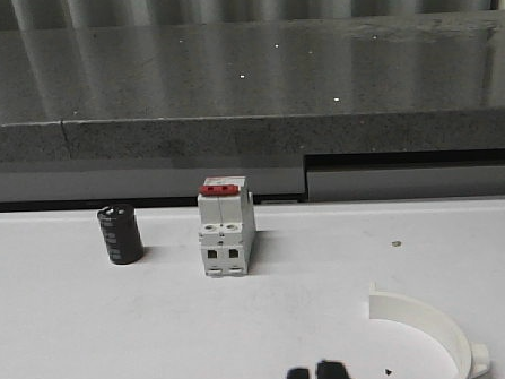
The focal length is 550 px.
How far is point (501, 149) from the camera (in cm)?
57.2
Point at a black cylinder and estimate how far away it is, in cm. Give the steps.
Location: (118, 223)
Edges: (113, 205), (128, 262)
Size in the image = sqrt((128 - 113)^2 + (262 - 205)^2) = 59 px
Actual size: about 5.1 cm
Depth = focal length * actual size / size in the image = 550 * 5.1 / 59 = 47.5 cm
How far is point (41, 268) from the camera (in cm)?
49.4
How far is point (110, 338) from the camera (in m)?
0.407
